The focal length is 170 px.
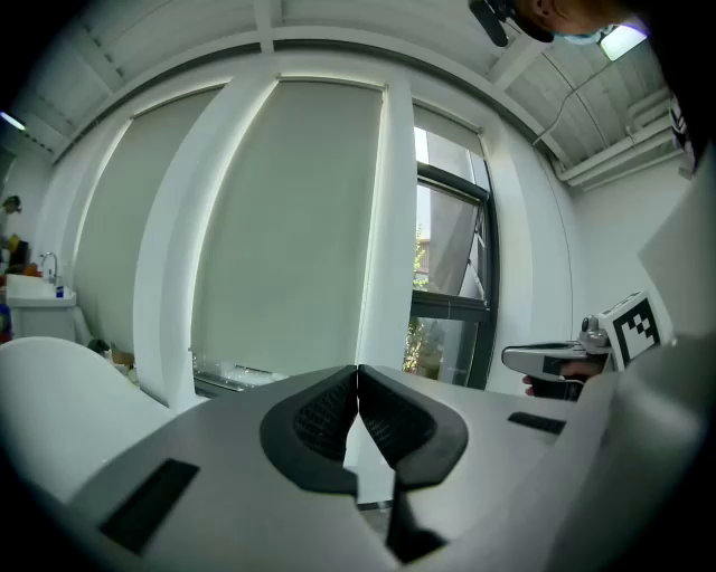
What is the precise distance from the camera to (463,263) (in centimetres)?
113.6

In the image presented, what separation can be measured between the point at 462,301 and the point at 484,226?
625 mm

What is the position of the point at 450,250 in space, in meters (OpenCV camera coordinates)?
(0.659, -0.251, 1.120)

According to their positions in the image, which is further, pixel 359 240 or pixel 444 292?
pixel 444 292

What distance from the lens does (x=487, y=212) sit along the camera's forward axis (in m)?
1.08

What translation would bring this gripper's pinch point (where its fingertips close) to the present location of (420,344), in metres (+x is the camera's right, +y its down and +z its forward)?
(0.422, 0.364, 1.003)

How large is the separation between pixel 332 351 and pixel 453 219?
1222mm

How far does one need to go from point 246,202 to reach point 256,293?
0.45m

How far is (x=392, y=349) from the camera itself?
1.871ft

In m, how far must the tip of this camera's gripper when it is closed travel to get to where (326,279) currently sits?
0.64

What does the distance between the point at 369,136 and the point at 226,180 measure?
0.84m

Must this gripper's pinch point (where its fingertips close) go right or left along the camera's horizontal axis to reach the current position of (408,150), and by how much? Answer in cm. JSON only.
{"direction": "right", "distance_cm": 22.1}

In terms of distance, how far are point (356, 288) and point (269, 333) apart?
438 mm

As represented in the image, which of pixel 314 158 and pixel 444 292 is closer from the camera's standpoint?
pixel 314 158

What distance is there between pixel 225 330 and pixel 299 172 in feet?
2.77

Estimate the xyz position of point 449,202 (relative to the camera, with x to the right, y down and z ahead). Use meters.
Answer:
(0.692, -0.636, 1.130)

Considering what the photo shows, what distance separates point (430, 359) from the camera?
1.13m

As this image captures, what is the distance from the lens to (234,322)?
0.66 metres

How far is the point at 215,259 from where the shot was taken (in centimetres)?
65.3

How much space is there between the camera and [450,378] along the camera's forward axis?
1136mm

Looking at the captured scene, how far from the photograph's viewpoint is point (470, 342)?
1.12 meters

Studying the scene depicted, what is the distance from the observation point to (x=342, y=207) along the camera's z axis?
2.484 ft

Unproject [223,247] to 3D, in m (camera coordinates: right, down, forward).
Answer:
(-0.638, -0.180, 0.662)

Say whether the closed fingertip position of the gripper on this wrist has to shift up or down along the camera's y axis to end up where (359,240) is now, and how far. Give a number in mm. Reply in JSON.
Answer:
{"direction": "up", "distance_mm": 260}

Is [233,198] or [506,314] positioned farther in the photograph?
[506,314]
